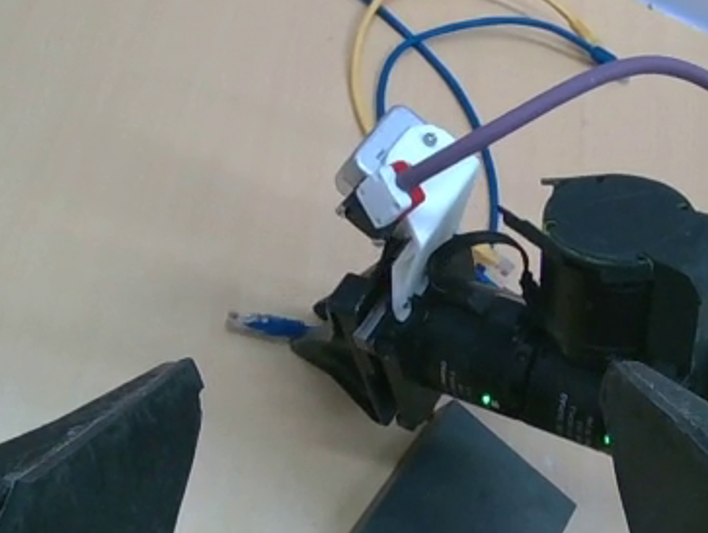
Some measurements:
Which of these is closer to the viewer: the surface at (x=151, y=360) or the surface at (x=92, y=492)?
surface at (x=92, y=492)
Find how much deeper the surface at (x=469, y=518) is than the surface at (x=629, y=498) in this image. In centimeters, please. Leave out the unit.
28.2
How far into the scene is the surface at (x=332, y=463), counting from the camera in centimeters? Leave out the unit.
42.7
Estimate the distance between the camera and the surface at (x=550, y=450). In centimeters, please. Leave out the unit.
47.4
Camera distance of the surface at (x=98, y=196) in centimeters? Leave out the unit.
45.0
